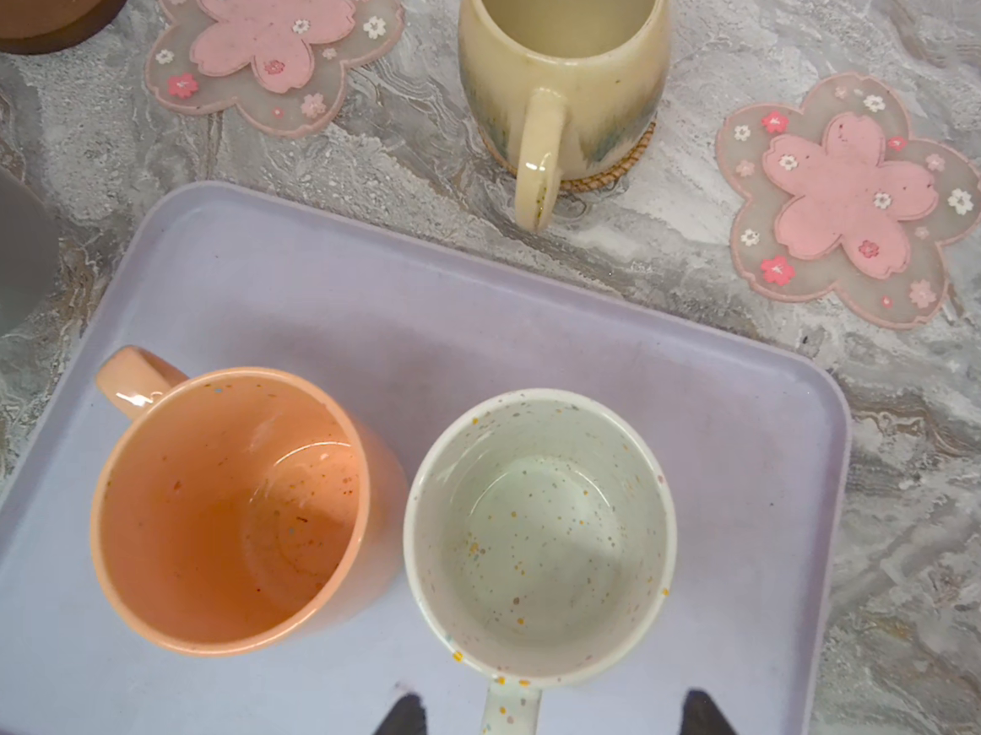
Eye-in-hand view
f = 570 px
How far forward of the tool tip is the rounded beige mug seen at <565, 1>, along the tool axis? (in cm) Roughly is fine. Number only.
28
What move in the plane normal to the approach direction makes the tool tip face the rounded beige mug seen at <565, 1> head-on? (in cm) Roughly is fine.
right by 1, then up by 13
How far is it from the fingertips to the speckled white mug seen at <542, 507>? (in cm) Roughly is fine. Number only.
18
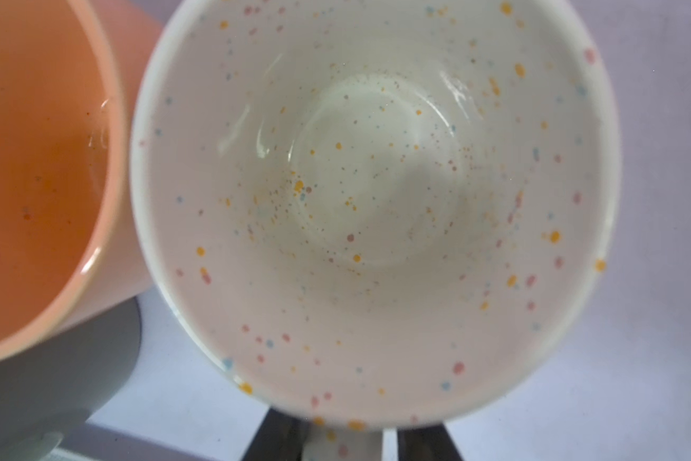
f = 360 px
How far forward of the tool tip is the cup seen at <376, 141>, along the tool axis? (in cm) Roughly is fine. Number only.
7
What move in the plane normal to the approach direction makes the tool tip face the cup seen at <376, 141> head-on? (in cm) Roughly is fine.
right by 1, then up by 4
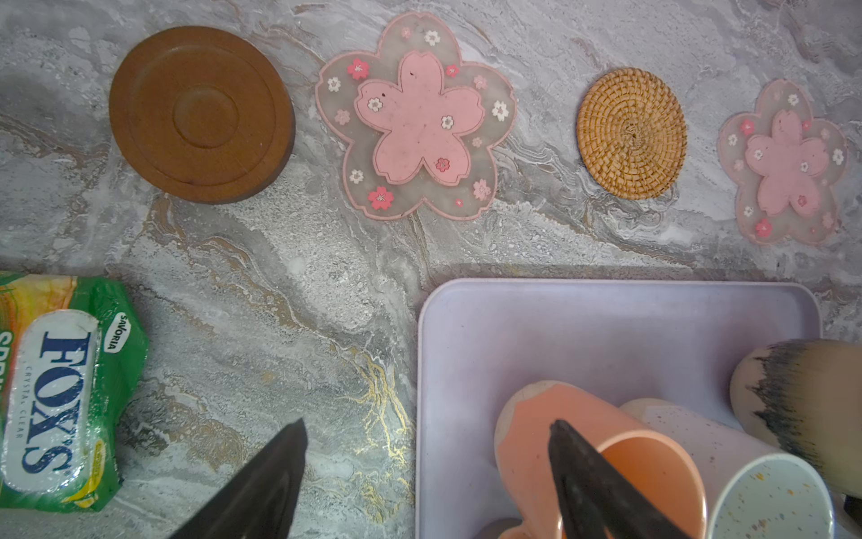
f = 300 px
How far forward of the tool tip is the brown disc seen at <202, 111>, along the tool axis? (in cm) Roughly is fine. Number only.
16
What move in the plane normal to the approach direction makes the tool tip face the brown disc seen at <202, 111> head-on? (in cm) Roughly is fine.
left by 15, then up by 8
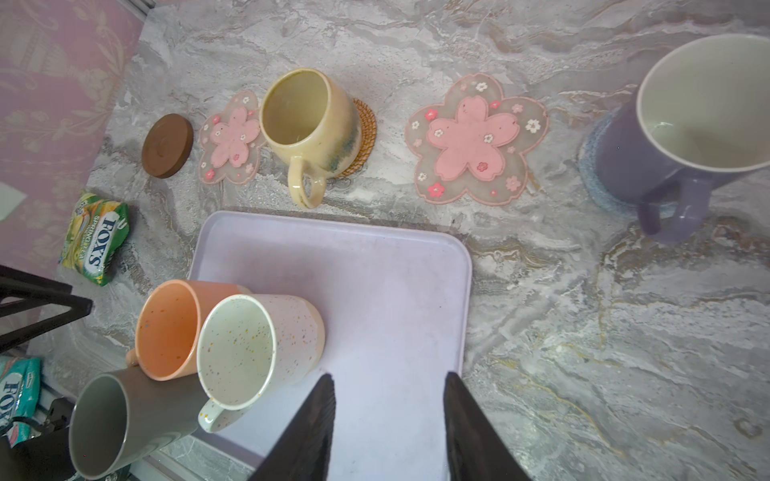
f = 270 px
How far forward of the tool tip is the cup seen at <309, 114>, along the tool axis? (in cm) Roughly is fine. Number only.
28
What move in the plane normal to the approach direction makes the tool tip face the lavender mug head-on? (in cm) Roughly is fine.
right by 26, then up by 5
